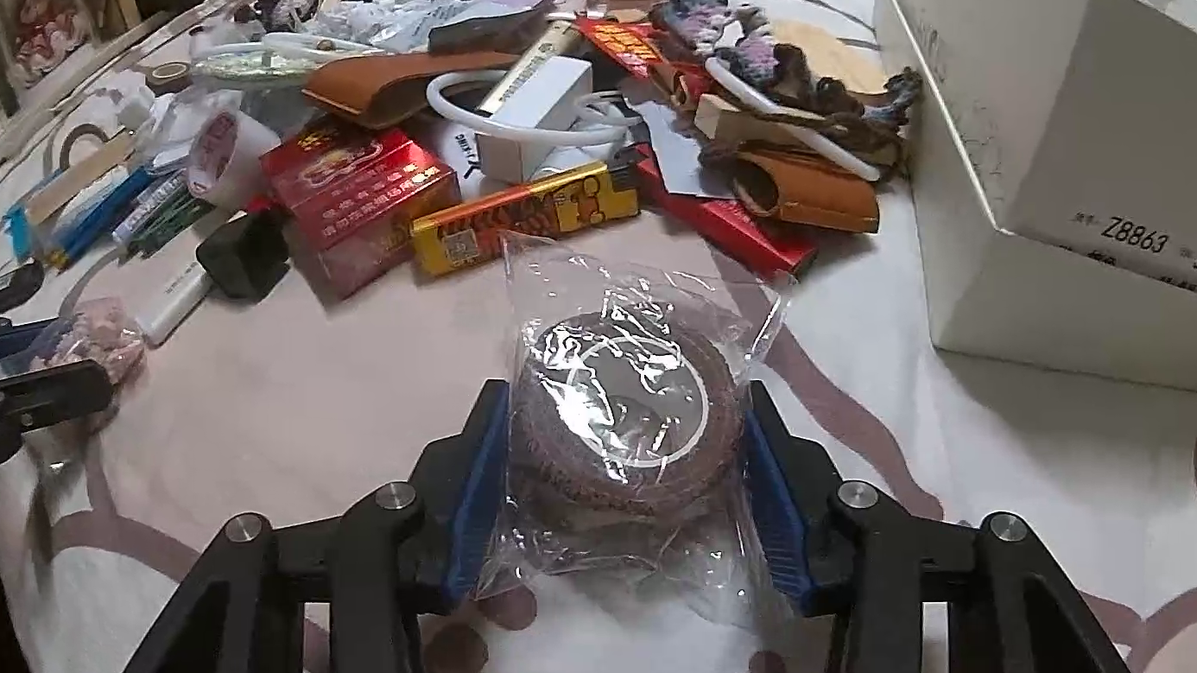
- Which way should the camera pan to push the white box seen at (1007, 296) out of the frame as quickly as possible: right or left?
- left
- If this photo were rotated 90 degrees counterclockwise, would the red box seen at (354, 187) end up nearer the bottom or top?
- bottom
